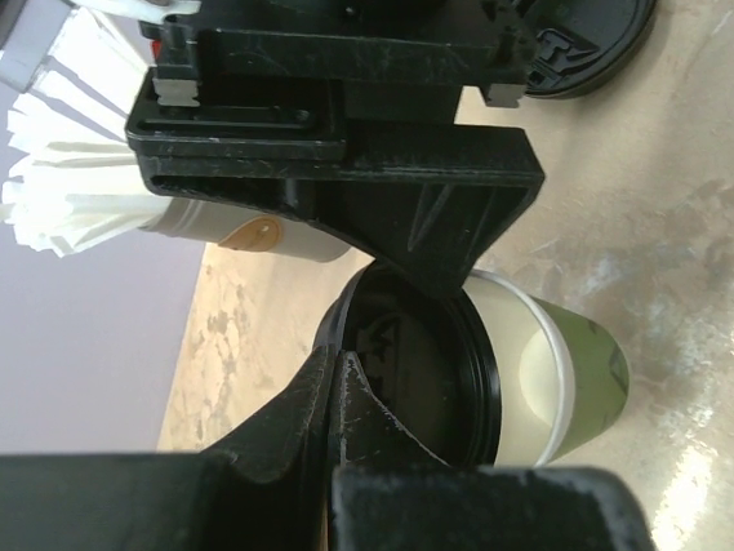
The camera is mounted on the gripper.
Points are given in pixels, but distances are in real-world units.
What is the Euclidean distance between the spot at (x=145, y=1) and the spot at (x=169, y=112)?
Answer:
about 2.7 cm
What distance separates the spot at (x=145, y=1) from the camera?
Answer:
about 11.6 cm
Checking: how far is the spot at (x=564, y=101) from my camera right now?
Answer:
about 29.7 cm
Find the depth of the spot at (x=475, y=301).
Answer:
about 18.5 cm
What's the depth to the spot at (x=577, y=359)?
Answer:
about 18.7 cm
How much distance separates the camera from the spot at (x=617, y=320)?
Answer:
about 26.1 cm
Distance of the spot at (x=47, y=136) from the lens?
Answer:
about 34.2 cm
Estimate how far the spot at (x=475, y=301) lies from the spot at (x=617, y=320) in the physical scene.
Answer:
about 11.9 cm
